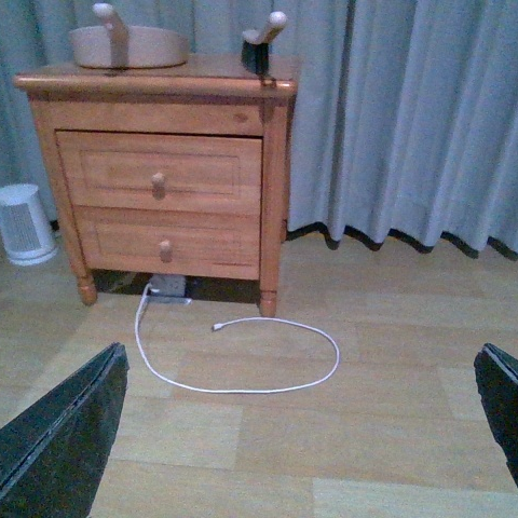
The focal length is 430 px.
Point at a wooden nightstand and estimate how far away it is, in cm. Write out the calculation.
Pixel: (166, 159)
Opposite edges: (48, 171), (288, 187)
Apparent size = √((288 - 48)² + (187 - 171)²) = 241 px
Real size ≈ 45.4 cm
Depth = focal length · real size / apparent size = 430 · 45.4 / 241 = 81.0 cm
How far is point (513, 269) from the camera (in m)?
1.187
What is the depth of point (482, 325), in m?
0.989
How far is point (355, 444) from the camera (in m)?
0.717
